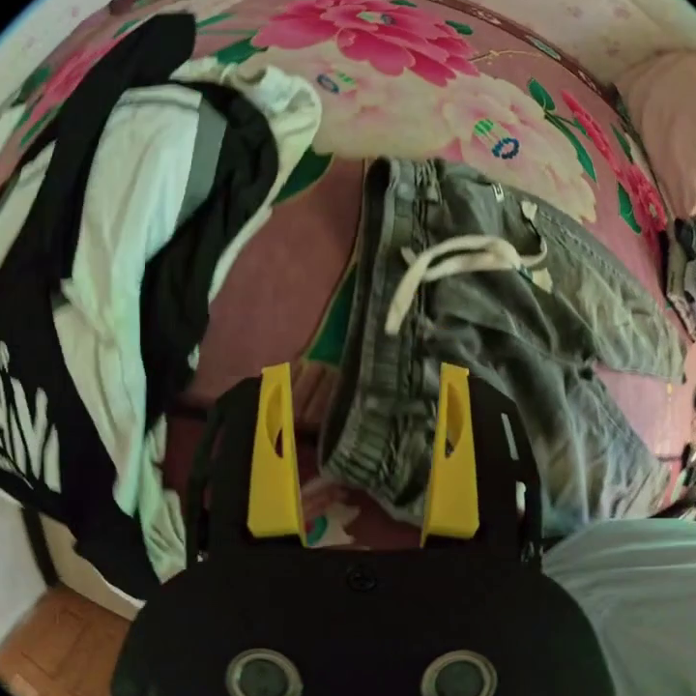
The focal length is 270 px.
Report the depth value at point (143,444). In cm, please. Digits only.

20.0

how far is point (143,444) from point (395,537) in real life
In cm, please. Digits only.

28.6

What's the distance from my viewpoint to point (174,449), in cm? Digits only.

23.6

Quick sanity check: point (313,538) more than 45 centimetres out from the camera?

No.

